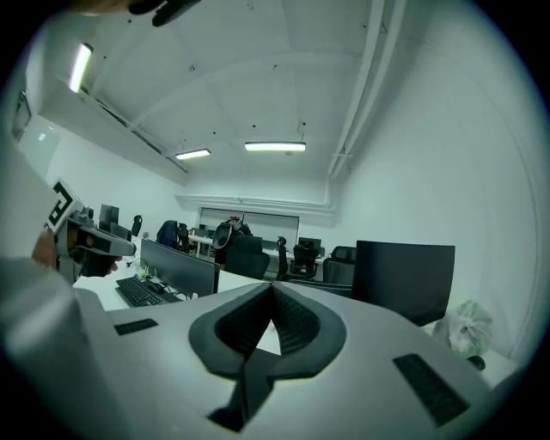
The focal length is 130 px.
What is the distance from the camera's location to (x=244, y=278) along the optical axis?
117.5 cm

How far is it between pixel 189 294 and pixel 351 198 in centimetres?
296.4

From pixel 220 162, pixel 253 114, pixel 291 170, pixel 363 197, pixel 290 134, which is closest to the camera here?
pixel 363 197

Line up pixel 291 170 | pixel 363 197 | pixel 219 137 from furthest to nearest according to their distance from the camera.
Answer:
pixel 291 170 → pixel 219 137 → pixel 363 197

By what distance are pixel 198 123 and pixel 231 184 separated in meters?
1.996

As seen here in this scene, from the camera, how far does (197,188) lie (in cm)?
431.0

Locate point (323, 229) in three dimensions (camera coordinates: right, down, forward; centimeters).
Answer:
(138.5, 32.6, 345.4)

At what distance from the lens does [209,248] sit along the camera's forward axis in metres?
3.938

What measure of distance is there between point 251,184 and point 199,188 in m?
2.059

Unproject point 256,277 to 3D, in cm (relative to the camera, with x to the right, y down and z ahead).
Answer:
(-17.2, 60.5, 123.5)

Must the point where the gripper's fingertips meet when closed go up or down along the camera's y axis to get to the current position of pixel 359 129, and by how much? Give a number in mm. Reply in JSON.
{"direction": "up", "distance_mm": 1356}

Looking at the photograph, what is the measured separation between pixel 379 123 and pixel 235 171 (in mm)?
3882

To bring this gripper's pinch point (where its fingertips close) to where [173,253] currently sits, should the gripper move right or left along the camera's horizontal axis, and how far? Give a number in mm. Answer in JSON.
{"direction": "left", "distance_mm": 630}

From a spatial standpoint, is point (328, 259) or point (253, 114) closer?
point (328, 259)

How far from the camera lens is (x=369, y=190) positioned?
68.17 inches

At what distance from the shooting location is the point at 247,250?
137.3cm

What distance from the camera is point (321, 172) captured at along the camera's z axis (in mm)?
3357

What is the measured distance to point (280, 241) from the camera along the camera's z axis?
2.342 m

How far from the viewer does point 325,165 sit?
3.409 meters

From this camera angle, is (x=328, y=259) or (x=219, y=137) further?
(x=219, y=137)

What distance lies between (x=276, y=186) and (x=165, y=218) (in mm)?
3893

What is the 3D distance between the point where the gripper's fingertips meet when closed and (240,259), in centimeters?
134.5

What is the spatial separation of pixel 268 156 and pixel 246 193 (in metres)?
1.260

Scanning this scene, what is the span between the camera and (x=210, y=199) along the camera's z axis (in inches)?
154.61

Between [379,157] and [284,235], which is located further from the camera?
[284,235]

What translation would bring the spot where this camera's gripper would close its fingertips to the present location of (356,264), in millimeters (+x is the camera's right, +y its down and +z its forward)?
(297, 112, 290)

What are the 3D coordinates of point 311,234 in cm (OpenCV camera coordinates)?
(105.8, 47.2, 352.0)
